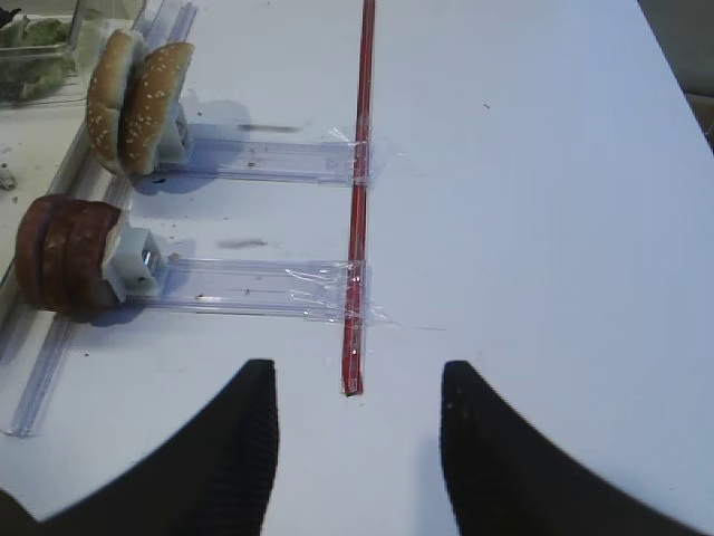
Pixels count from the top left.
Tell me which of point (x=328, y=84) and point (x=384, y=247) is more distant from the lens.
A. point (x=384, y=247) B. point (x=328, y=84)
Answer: B.
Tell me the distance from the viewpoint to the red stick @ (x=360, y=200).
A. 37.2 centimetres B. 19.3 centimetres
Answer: A.
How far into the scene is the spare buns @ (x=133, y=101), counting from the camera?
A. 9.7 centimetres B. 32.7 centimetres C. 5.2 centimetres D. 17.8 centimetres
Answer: B.
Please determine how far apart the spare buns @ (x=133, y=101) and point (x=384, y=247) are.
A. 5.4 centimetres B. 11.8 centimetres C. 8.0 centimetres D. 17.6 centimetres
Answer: D.
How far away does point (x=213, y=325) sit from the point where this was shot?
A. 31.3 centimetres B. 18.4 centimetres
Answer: A.
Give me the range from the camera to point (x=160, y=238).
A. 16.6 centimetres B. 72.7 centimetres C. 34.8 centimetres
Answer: C.
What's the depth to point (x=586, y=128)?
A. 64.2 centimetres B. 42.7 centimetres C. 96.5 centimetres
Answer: B.
